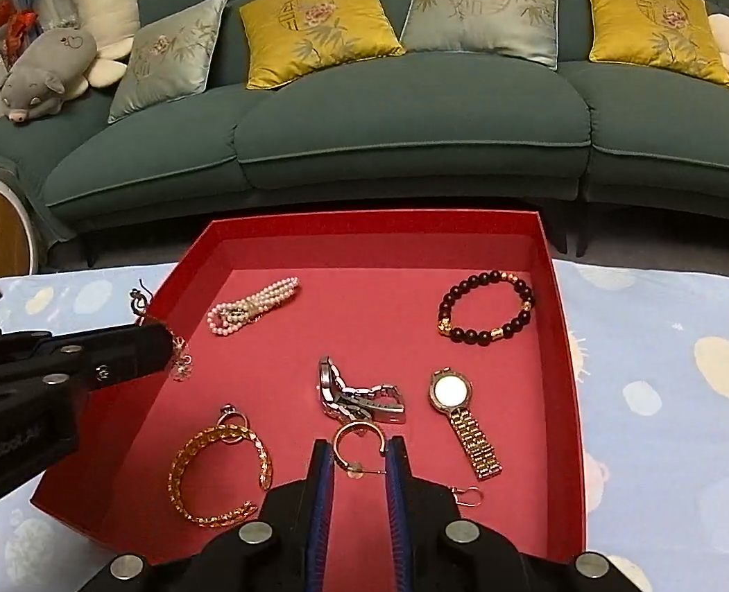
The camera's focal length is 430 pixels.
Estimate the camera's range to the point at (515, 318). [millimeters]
about 247 millimeters
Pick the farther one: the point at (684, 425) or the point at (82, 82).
the point at (82, 82)
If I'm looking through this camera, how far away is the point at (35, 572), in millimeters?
about 154 millimeters
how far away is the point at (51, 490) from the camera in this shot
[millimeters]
about 155 millimeters
